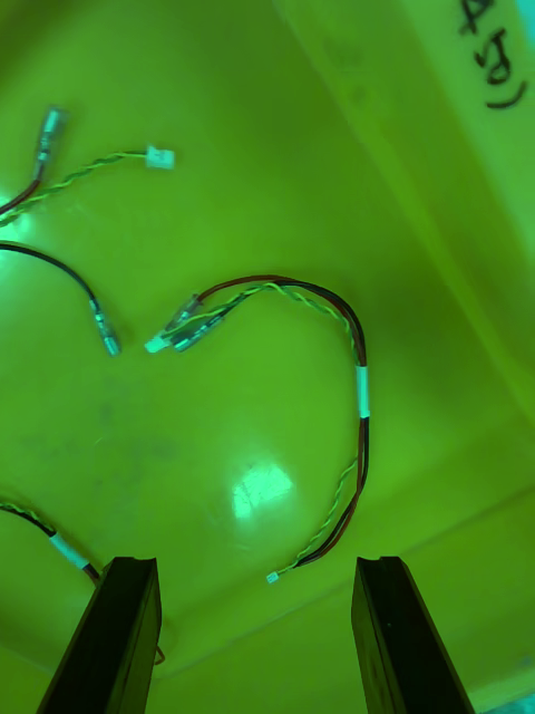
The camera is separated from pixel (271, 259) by sixteen centimetres.
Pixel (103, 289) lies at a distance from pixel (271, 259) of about six centimetres.
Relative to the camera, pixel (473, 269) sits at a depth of fifteen centimetres.
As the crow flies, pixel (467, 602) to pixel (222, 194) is twenty centimetres.
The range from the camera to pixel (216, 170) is fourteen centimetres.
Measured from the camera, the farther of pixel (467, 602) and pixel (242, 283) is pixel (467, 602).
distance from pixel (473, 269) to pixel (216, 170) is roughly nine centimetres
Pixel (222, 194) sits fifteen centimetres from the camera.
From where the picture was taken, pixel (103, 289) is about sixteen centimetres away.
